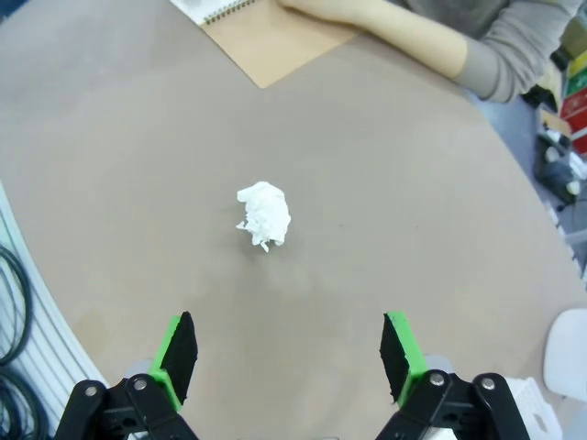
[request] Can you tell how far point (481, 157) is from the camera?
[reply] about 39.8 cm
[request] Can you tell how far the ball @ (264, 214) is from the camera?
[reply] about 31.6 cm
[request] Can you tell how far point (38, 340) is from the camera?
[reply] about 42.3 cm
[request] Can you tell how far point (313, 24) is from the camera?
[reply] about 39.9 cm
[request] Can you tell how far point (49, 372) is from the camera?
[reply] about 41.4 cm
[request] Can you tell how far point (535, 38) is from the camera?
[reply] about 34.0 cm
